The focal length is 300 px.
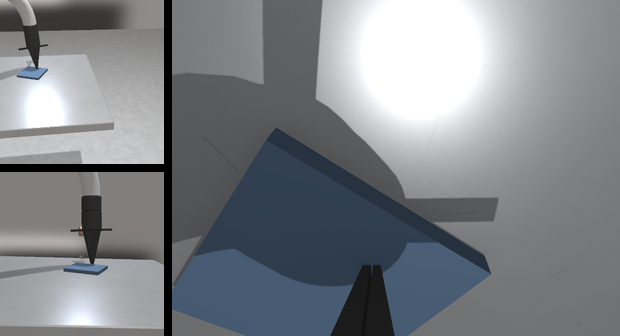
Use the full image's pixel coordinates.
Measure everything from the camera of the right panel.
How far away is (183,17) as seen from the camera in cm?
8.1

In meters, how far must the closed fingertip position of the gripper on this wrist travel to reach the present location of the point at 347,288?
0.02

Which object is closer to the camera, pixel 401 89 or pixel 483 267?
pixel 401 89

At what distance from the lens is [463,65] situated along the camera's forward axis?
89 mm

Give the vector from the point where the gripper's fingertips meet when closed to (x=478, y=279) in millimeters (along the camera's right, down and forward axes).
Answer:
(42, 5, 10)

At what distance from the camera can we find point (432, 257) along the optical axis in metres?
0.12

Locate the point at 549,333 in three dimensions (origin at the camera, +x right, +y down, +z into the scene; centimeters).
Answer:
(8.1, 8.8, 16.0)

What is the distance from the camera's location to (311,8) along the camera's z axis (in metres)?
0.08

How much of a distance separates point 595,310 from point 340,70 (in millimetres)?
165

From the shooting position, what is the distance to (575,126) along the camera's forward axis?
9.9 cm

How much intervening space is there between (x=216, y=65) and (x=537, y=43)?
0.09 metres

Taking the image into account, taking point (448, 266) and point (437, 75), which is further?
point (448, 266)

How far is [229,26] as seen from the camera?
0.08 meters

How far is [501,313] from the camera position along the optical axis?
0.494ft

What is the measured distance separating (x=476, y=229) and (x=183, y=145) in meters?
0.11

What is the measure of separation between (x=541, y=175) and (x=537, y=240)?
0.105 feet

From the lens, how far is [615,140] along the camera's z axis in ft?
0.34

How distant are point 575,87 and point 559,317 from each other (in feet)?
0.40

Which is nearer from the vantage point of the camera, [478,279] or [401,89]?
[401,89]

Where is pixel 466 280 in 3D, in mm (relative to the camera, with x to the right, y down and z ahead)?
(29, 46, 123)

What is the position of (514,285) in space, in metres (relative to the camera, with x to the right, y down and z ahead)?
(0.055, 0.055, 0.140)

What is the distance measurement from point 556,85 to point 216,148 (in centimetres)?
11.1

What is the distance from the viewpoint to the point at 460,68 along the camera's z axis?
89mm
